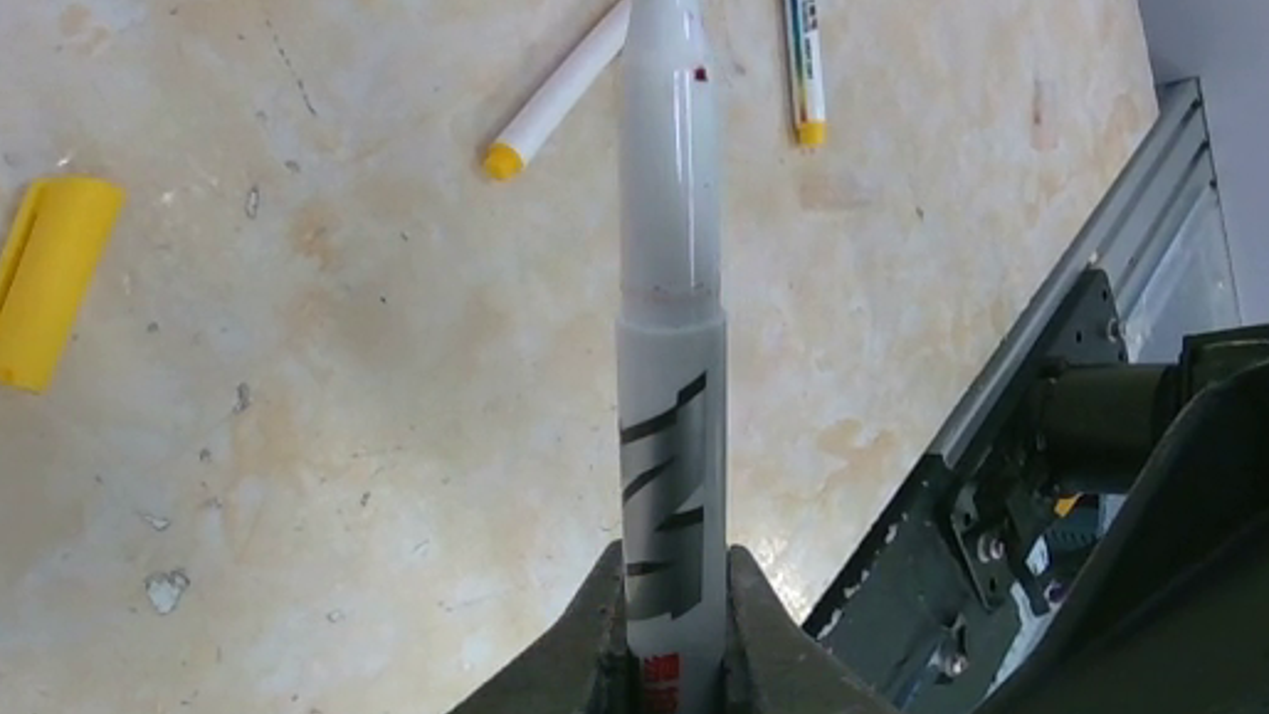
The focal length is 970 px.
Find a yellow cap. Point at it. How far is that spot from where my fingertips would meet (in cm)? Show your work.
Where the fingertips would meet: at (682, 570), depth: about 14.9 cm
Yellow cap: at (62, 223), depth: about 17.7 cm
Forward = object depth - fingertip depth = 17.7 - 14.9 = 2.8 cm
Right of the fingertips: about -11.5 cm
Down from the fingertips: about -6.0 cm
Straight-line distance = sqrt(forward^2 + right^2 + down^2) = sqrt(2.8^2 + (-11.5)^2 + (-6.0)^2) = 13.3 cm
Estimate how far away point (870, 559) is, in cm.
38.8
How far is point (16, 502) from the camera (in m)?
0.182
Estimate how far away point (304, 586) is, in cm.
22.3
